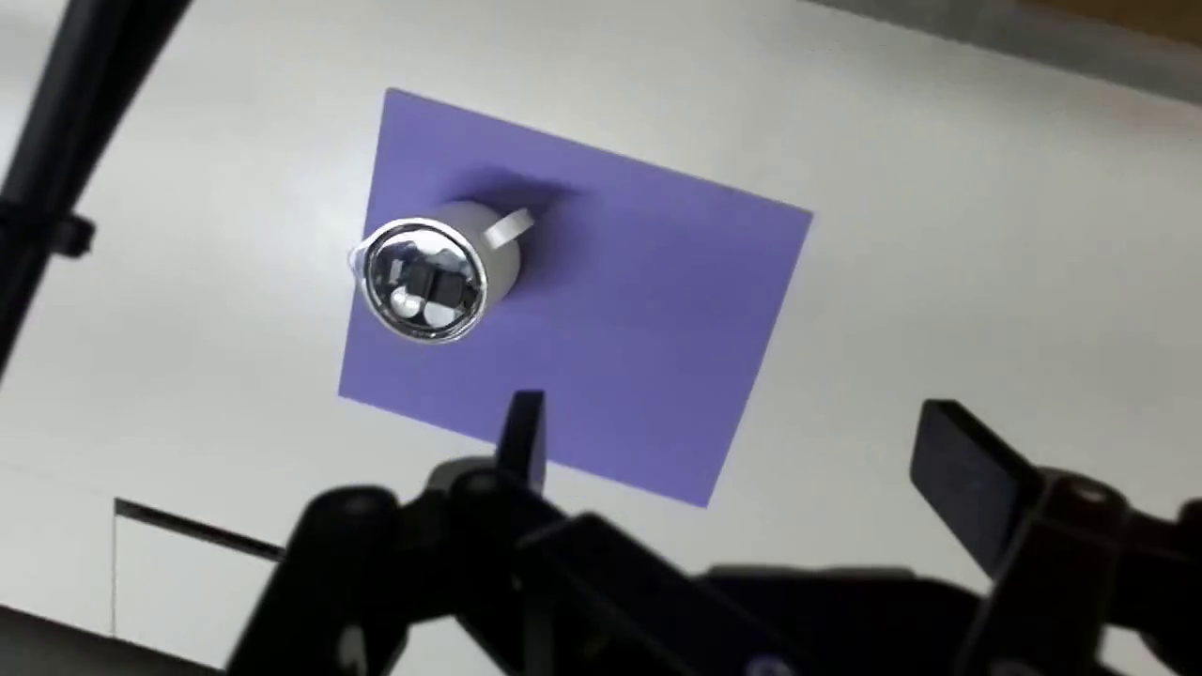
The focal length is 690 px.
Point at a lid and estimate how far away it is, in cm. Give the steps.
Pixel: (423, 252)
Opposite edges: (365, 242), (474, 318)
Size in pixels = sqrt((474 - 365)^2 + (318 - 242)^2) = 133 px
True size ≈ 8.6 cm
Depth = focal length * true size / size in pixels = 690 * 8.6 / 133 = 44.6 cm
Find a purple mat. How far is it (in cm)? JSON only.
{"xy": [647, 299], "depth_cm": 53.9}
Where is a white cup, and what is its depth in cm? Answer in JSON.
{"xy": [494, 257], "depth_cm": 46.4}
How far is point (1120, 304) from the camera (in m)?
0.505
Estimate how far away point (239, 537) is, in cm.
66.4
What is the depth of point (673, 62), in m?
0.485
